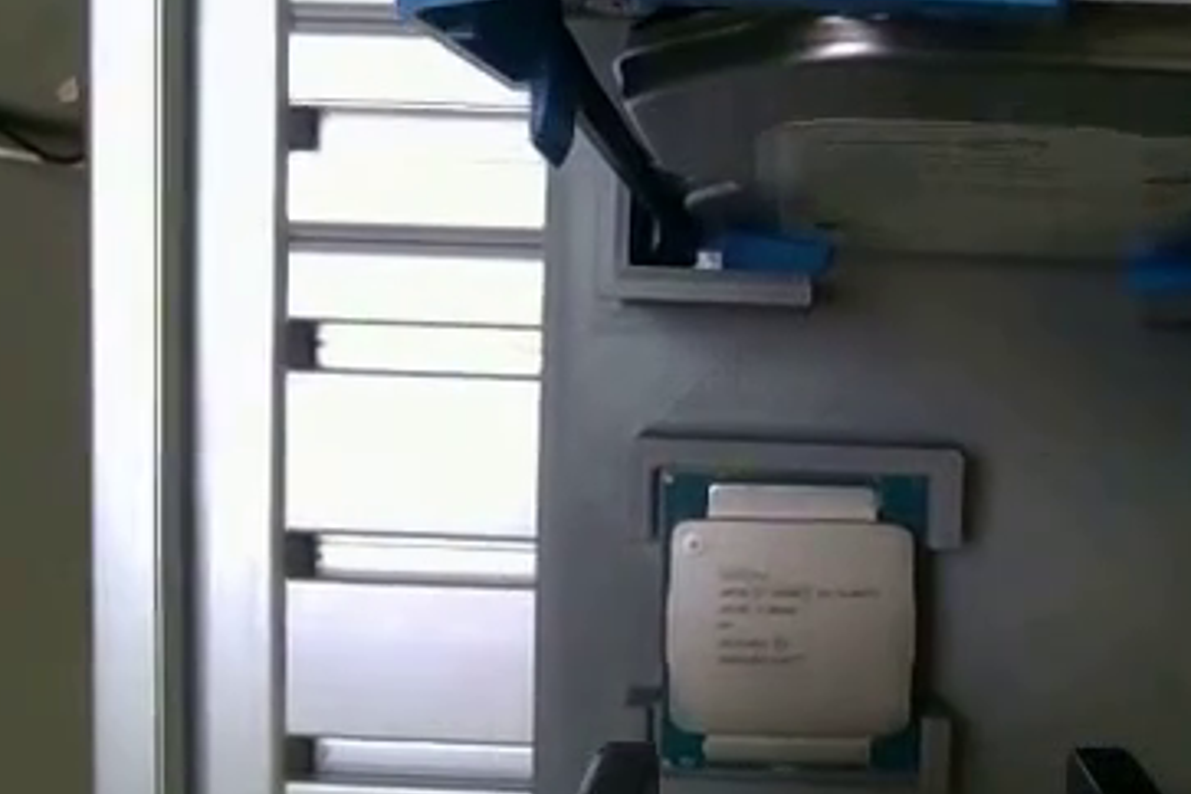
Prompt: Is the small square silvery-grey cpu seen at (785,611)'s width bigger than 53 millimeters? Return a boolean.
Response: False

Prompt: depth from camera for the small square silvery-grey cpu seen at (785,611)
In millimetres, please. Use a full sentence.
Response: The small square silvery-grey cpu seen at (785,611) sits 215 millimeters from the camera.

